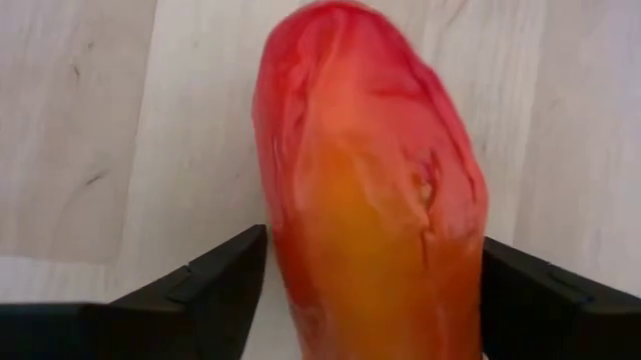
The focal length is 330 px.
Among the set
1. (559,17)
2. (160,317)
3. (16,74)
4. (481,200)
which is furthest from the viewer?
(559,17)

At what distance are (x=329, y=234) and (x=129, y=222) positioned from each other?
81 millimetres

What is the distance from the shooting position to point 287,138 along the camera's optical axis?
68 mm

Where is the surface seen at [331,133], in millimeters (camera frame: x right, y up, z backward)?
(2, 10, -65)

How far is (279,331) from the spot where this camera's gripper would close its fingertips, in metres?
0.04

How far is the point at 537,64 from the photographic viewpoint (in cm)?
12.9

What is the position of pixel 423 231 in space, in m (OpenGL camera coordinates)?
(0.020, -0.010, -0.065)

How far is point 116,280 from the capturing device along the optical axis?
109mm

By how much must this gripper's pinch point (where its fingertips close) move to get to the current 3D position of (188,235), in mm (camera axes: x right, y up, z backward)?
(-57, 0, -3)

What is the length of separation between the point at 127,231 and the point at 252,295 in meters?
0.05

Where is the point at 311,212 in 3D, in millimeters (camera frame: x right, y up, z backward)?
(-2, -6, -66)

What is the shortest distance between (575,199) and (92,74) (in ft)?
0.62

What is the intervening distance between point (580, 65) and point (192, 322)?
0.545 feet

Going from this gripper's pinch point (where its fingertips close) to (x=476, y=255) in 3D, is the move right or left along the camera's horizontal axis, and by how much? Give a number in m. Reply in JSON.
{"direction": "right", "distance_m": 0.024}

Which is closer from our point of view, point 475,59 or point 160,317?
point 160,317

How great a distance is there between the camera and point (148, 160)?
111mm

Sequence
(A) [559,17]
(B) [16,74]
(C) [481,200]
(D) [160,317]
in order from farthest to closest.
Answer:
(A) [559,17], (B) [16,74], (C) [481,200], (D) [160,317]

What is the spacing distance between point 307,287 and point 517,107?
0.11m

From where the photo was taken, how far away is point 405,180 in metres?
0.07

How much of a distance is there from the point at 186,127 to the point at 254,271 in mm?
56

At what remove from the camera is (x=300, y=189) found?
6.7cm

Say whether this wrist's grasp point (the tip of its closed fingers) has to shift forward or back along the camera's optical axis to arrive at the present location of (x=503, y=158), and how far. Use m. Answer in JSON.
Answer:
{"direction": "forward", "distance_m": 0.019}

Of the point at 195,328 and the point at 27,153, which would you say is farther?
the point at 27,153

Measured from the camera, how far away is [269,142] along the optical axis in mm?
74

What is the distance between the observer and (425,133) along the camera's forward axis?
6.8cm

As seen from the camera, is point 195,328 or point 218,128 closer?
point 195,328

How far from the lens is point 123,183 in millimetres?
110
